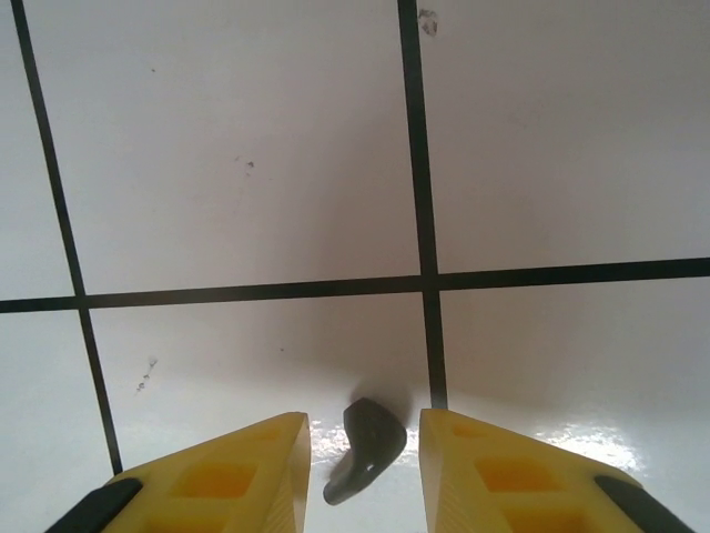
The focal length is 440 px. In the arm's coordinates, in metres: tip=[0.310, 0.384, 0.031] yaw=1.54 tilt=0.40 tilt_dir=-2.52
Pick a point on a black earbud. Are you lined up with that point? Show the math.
Black earbud: at (366, 445)
Spot straight below the gripper: (380, 398)
Error right in the image ≈ -0.003 m
Error up in the image ≈ -0.010 m
Image right, in the arm's axes = (cos(yaw), sin(yaw)) = (cos(1.54), sin(1.54)) = (0.031, 1.000)
Image up, in the arm's axes = (-sin(yaw), cos(yaw)) = (-1.000, 0.031)
Move = error right * image right + error up * image up = -0.003 * (0.031, 1.000) + (-0.010) * (-1.000, 0.031) = (0.010, -0.003) m
New position = tip + move = (0.310, 0.384) + (0.010, -0.003) = (0.320, 0.381) m
Distance to move = sqrt(0.010^2 + (-0.003)^2) = 0.010 m
Lined up (within 0.02 m)? 0.010 < 0.02, so yes
